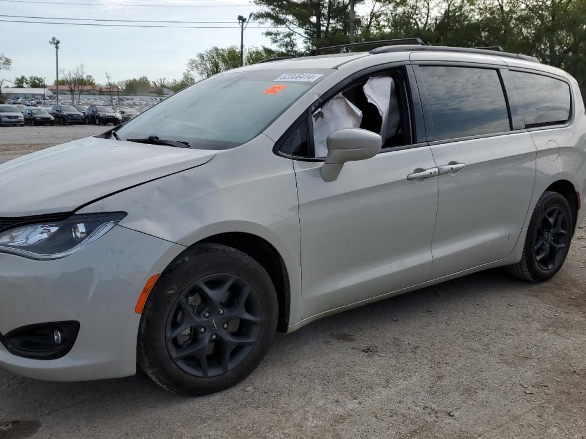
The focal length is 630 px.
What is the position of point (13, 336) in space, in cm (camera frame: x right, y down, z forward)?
(-124, 52, 274)

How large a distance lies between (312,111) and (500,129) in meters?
1.67

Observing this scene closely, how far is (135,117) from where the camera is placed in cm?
447

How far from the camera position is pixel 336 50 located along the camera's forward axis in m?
5.21

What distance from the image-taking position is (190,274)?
2893 millimetres

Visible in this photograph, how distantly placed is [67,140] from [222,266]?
25.5 metres

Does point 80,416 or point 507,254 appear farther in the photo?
point 507,254

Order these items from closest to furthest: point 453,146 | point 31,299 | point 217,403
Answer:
point 31,299, point 217,403, point 453,146

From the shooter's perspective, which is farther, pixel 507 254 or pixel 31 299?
pixel 507 254

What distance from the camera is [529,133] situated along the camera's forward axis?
468 centimetres

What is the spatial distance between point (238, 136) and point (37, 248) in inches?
47.9

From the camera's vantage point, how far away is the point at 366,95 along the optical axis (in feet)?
12.7

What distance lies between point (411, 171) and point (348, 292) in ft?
2.73

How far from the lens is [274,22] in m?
46.1

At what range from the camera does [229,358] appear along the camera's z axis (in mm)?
3178

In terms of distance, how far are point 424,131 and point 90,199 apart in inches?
84.8

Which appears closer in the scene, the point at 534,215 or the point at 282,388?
the point at 282,388

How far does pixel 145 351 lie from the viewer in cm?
287

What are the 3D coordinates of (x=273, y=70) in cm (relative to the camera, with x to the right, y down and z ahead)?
(-13, -96, 404)

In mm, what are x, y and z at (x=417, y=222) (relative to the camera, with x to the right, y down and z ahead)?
(760, 17, 3865)

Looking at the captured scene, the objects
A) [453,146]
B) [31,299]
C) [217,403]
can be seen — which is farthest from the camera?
[453,146]

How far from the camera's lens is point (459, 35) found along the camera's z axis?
38.9 meters

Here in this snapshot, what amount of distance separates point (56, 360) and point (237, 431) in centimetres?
87
